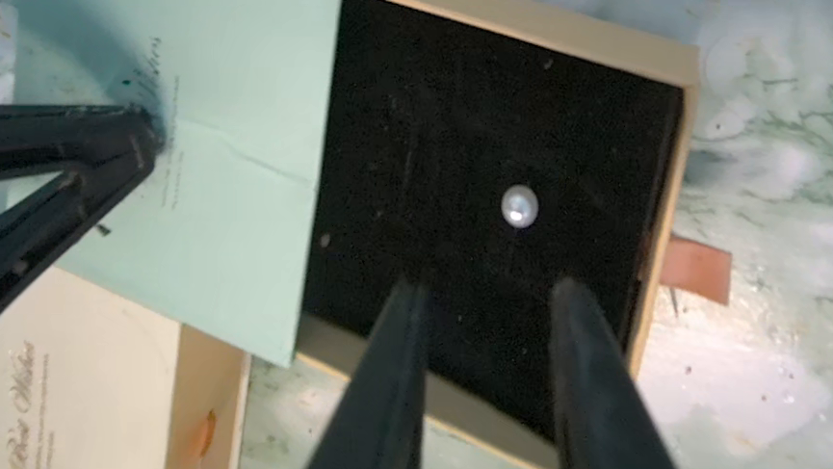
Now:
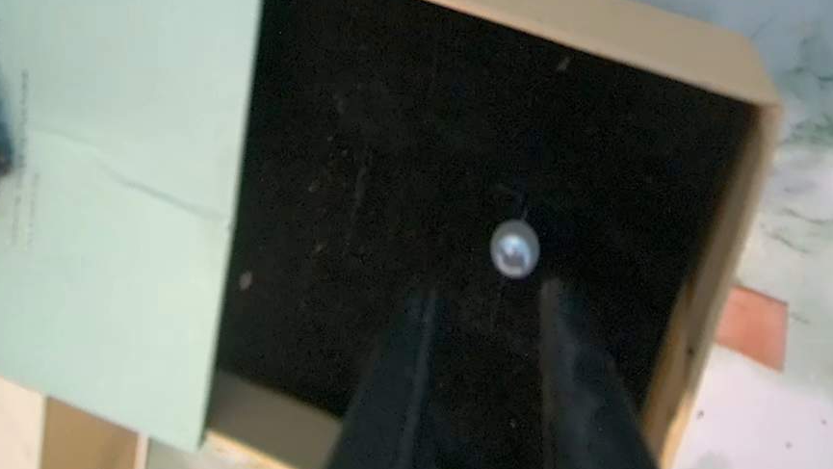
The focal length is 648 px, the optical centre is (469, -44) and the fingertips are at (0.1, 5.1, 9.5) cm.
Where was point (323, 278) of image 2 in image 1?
[382, 237]
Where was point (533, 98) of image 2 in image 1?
[529, 91]
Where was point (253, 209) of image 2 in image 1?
[332, 183]
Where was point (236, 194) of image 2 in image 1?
[320, 166]
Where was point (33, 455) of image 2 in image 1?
[170, 372]
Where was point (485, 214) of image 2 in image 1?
[499, 183]
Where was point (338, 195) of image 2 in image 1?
[393, 171]
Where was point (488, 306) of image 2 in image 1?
[504, 256]
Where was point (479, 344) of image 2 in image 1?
[498, 287]
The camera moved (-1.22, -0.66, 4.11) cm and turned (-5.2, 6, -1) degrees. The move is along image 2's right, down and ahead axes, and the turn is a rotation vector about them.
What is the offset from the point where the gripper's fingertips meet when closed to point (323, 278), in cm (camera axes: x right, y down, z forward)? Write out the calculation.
Match in image 1: (382, 237)
Lens distortion: small
With the camera's turn undone = (382, 237) rotated by (5.2, -6, 1) degrees = (312, 172)
Parallax in y = 172 − 278 = -106 px
Pixels from centre = 172 − (-44) = 216 px
Depth = (focal length × move down − pixels from centre × move ahead) / parallax = (648 × (-0.66) − 216 × 4.11) / (-106) = (-427.68 − 887.76) / (-106) = -1315.44 / (-106) = 12.4 cm
Right of the camera ≈ -2.9 cm
Down from the camera ≈ 5.8 cm
Offset = (right, down, depth) − fingertips = (-2.9, 5.8, 12.4) − (0.1, 5.1, 9.5) = (-3.0, 0.7, 2.9) cm
Between the fingers? no
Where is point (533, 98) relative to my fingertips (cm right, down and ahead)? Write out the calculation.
Match in image 1: (529, 91)
Lens distortion: small
With the camera's turn undone = (529, 91) rotated by (5.2, -6, 1) degrees = (459, 31)
Parallax in x = 459 − 533 = -74 px
Pixels from centre = 459 − 469 = -10 px
Depth = (focal length × move right − pixels from centre × move ahead) / parallax = (648 × (-1.22) − (-10) × 4.11) / (-74) = (-790.56 − (-41.1)) / (-74) = -749.46 / (-74) = 10.1 cm
Right of the camera = (x − centre x) × depth / focal length = (533 − 469) × 10.1 / 648 = 1.0 cm
Down from the camera = (y − centre y) × depth / focal length = (98 − (-44)) × 10.1 / 648 = 2.2 cm
Offset = (right, down, depth) − fingertips = (1.0, 2.2, 10.1) − (0.1, 5.1, 9.5) = (0.9, -2.9, 0.6) cm
Between the fingers? no
